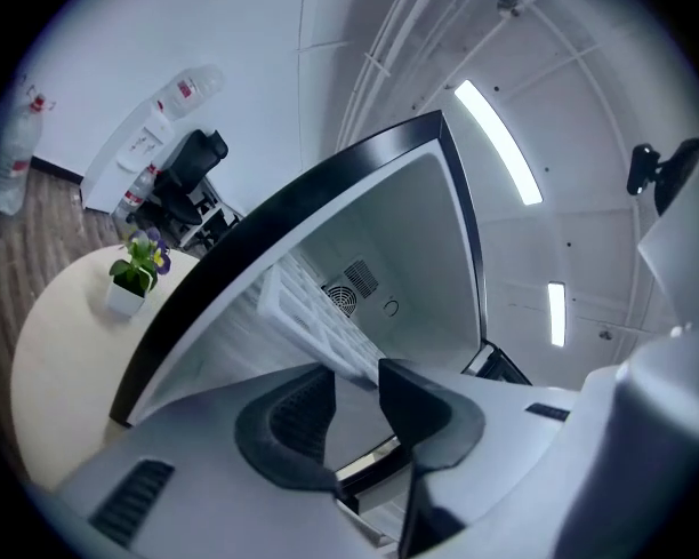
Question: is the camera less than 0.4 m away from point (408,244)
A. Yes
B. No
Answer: A. Yes

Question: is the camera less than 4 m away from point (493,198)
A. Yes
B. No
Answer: A. Yes

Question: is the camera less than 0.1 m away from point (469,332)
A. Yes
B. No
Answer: B. No

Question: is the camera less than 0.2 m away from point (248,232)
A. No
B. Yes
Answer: B. Yes

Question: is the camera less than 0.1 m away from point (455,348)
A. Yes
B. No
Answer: B. No

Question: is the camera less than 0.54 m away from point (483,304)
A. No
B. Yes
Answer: B. Yes

